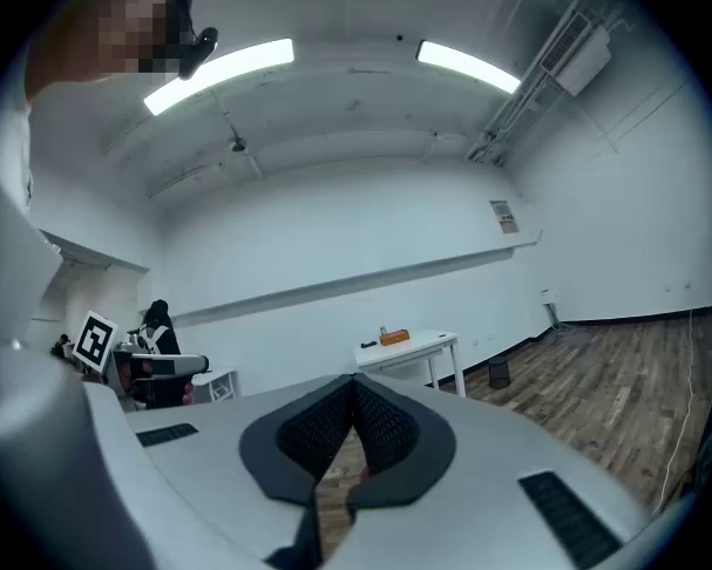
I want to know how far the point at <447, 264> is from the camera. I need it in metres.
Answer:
2.088
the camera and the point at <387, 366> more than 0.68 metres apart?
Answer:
yes
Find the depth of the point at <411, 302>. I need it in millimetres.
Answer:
1985
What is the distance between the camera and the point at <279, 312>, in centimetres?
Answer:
188.8
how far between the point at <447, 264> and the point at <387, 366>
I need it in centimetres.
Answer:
153.7
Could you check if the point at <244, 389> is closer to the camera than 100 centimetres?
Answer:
no
